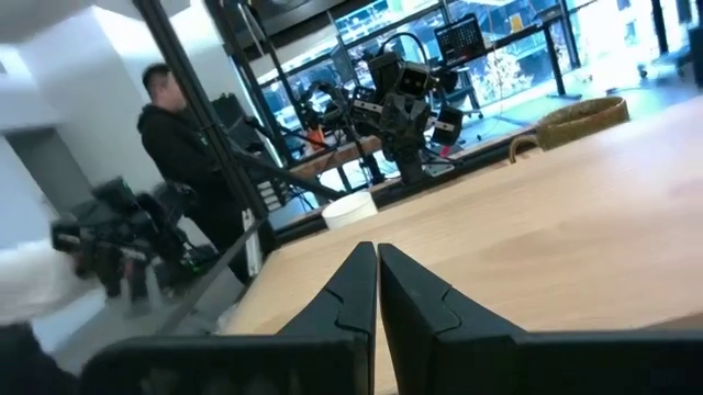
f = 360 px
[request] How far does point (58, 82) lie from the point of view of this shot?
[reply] 3.526 metres
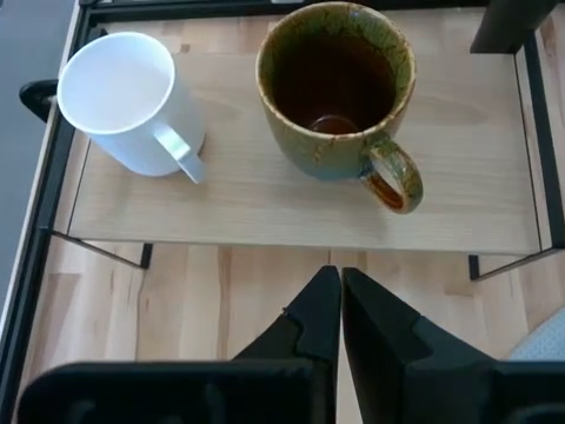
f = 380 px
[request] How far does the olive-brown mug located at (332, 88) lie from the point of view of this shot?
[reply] 0.310 metres
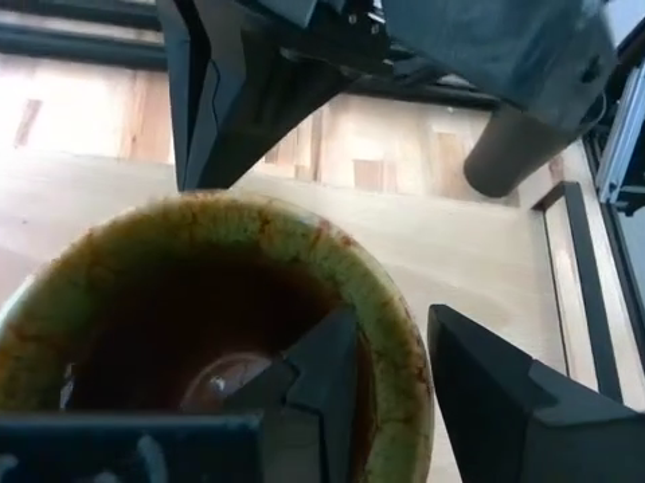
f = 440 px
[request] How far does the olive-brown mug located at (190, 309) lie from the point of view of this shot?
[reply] 0.122 metres
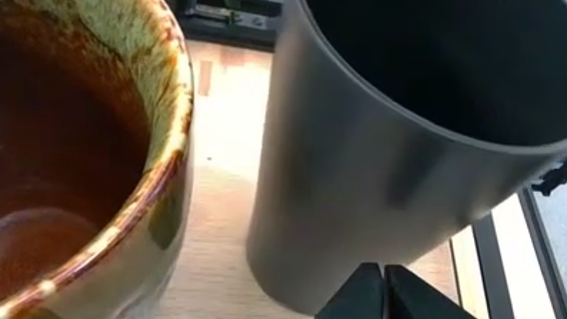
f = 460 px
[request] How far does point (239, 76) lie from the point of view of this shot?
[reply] 0.452 metres
